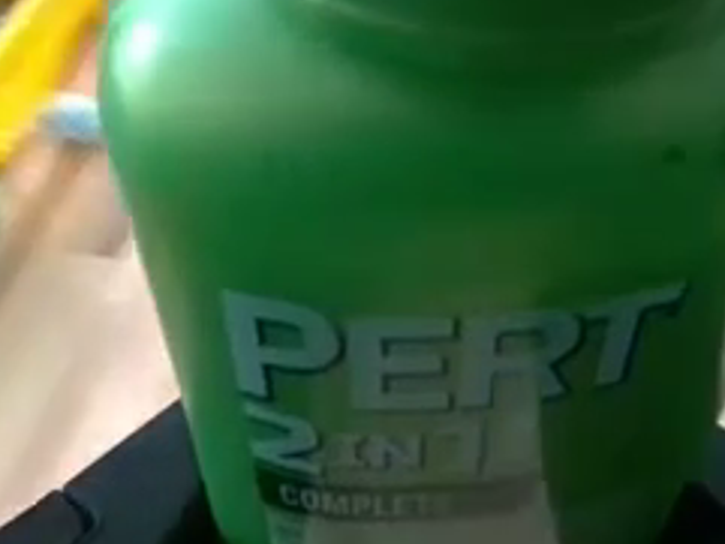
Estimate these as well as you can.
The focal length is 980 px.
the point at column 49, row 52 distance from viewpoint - 48 cm
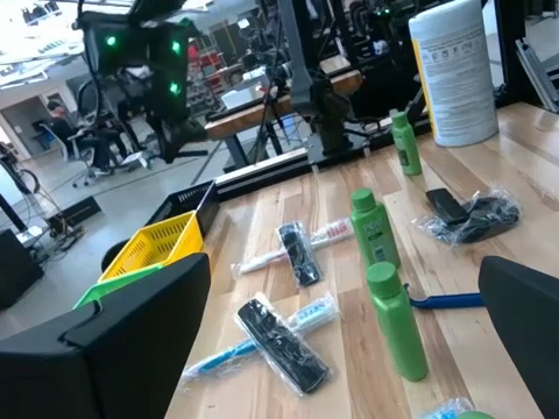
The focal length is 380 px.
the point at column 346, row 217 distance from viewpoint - 56 cm
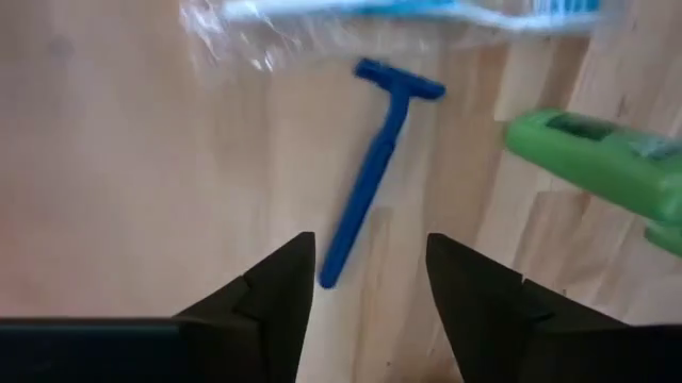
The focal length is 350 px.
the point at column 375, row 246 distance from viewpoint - 18 cm
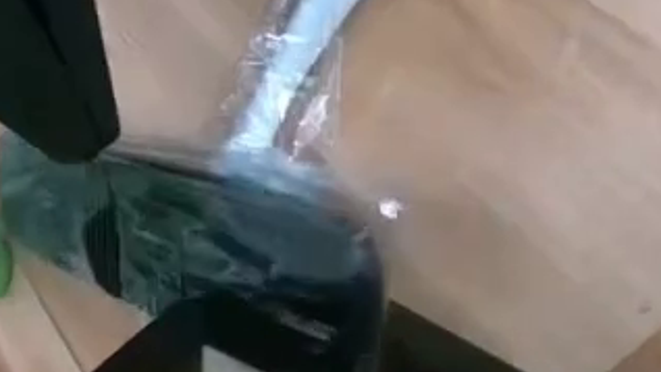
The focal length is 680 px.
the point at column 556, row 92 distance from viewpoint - 10 cm
